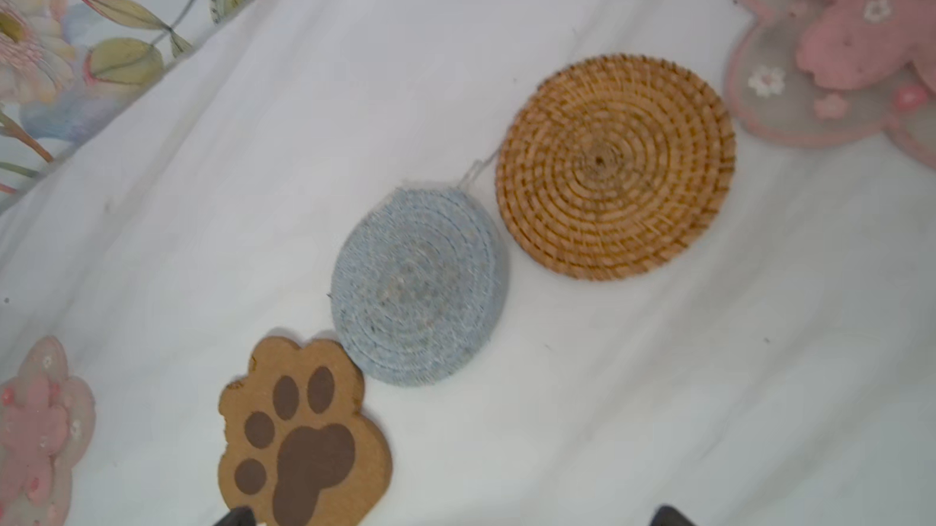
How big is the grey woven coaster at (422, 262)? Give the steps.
Physical span ≈ 10.3 cm
Edge pixels: (419, 189), (419, 385)
Apparent span = 385 - 189 = 196 px
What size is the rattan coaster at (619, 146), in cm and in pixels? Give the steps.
Physical span ≈ 10.6 cm
Edge pixels: (615, 55), (615, 278)
Apparent span = 278 - 55 = 223 px
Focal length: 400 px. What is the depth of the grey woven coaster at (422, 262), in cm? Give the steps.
Depth = focal length · physical span / apparent span = 400 · 10.3 / 196 = 21.0 cm
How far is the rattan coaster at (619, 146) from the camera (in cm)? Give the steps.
Depth = focal length · physical span / apparent span = 400 · 10.6 / 223 = 19.0 cm
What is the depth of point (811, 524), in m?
0.151
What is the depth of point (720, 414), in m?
0.167
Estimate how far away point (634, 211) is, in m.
0.186
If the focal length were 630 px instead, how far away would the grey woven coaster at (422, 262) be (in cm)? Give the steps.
Depth = focal length · physical span / apparent span = 630 · 10.3 / 196 = 33.1 cm
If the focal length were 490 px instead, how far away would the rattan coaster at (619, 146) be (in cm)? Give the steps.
Depth = focal length · physical span / apparent span = 490 · 10.6 / 223 = 23.3 cm
